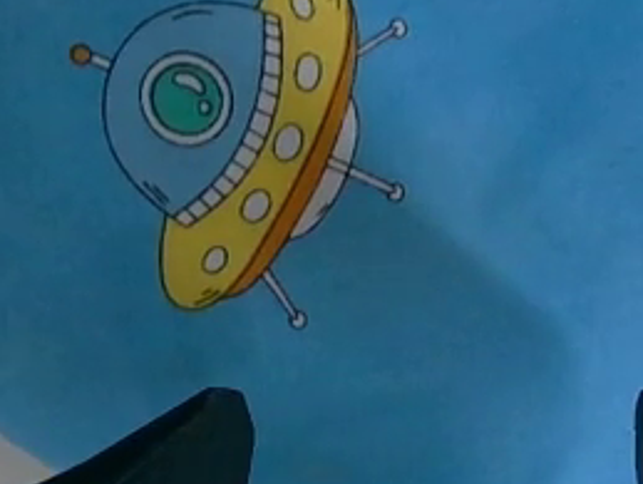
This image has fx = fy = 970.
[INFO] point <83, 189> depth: 0.164 m
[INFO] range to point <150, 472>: 0.110 m
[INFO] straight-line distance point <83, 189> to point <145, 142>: 0.013 m
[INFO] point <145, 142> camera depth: 0.162 m
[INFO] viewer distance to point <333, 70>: 0.161 m
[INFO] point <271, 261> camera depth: 0.166 m
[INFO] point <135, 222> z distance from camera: 0.165 m
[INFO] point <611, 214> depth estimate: 0.163 m
